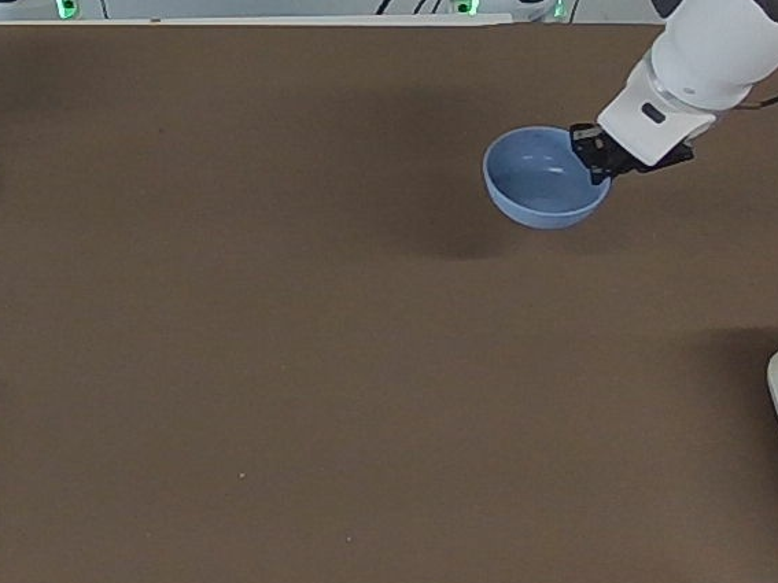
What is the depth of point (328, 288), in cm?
99.5
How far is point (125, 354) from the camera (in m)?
0.941
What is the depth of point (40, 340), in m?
0.948
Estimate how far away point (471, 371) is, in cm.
94.1
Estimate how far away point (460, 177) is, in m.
1.097
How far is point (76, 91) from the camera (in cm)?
116.8
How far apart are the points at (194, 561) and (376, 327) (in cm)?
31.9
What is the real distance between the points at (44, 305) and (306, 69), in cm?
49.3
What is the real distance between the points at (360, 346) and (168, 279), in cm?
23.8
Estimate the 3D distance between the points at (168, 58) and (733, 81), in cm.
74.7
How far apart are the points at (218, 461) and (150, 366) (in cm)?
13.1
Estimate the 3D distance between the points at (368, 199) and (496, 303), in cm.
20.3
